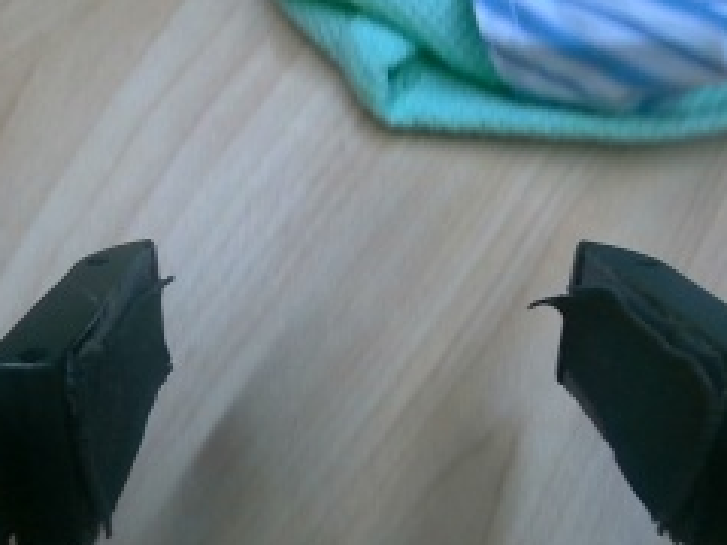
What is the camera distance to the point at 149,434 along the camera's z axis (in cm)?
11.6

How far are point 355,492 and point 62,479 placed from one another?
57mm

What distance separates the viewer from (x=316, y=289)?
131 millimetres

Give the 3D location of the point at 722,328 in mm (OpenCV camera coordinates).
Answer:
(41, 6, 77)

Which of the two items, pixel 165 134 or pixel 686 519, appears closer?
pixel 686 519

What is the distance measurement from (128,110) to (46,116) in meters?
0.019

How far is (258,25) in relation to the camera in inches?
6.46

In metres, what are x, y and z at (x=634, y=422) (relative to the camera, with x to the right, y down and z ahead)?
(0.035, 0.019, 0.086)

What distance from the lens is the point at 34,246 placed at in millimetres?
132

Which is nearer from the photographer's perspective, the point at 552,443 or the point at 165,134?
the point at 552,443

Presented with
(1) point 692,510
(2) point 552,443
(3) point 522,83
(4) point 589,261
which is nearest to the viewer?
(1) point 692,510

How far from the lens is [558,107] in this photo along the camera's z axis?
14.8 centimetres

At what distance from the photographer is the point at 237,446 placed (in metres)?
0.116

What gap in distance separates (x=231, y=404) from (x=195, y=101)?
0.241 ft

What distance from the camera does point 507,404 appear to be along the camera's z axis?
12.3cm

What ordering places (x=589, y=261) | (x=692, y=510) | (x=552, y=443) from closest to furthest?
(x=692, y=510), (x=589, y=261), (x=552, y=443)

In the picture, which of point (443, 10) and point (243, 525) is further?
point (443, 10)

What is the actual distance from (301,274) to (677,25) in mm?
88

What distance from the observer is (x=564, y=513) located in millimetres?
115

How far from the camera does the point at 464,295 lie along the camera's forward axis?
0.133m

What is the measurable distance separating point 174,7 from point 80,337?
0.397ft

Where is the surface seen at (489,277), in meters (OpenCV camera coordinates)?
(0.025, 0.001, 0.135)

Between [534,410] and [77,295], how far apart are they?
83 millimetres
